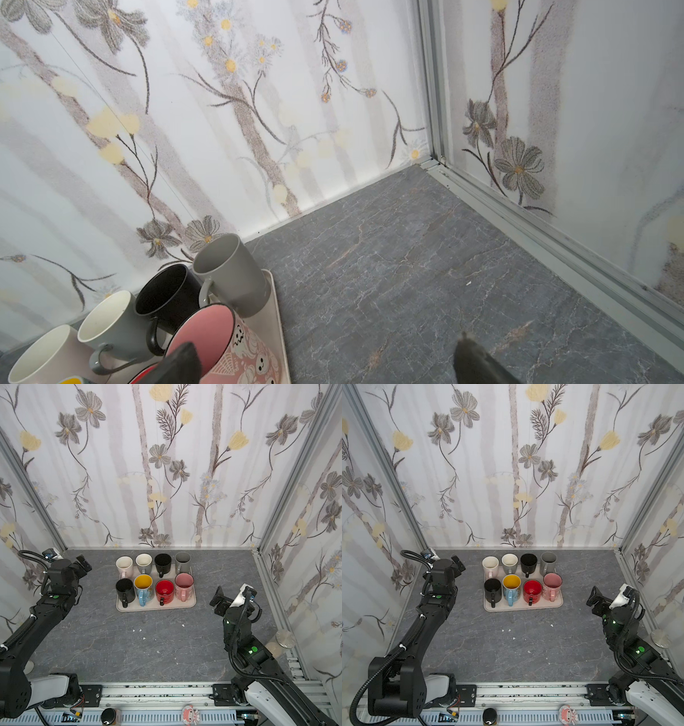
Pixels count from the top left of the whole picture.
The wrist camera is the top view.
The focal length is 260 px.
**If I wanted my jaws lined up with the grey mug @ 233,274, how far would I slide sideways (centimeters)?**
It comes to 13.8 centimeters to the left.

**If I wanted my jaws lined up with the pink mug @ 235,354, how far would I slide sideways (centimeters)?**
It comes to 9.6 centimeters to the left.

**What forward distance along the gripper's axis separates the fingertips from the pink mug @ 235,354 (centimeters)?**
12.3 centimeters from the fingertips.

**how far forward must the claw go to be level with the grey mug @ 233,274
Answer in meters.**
Estimated 0.247 meters.

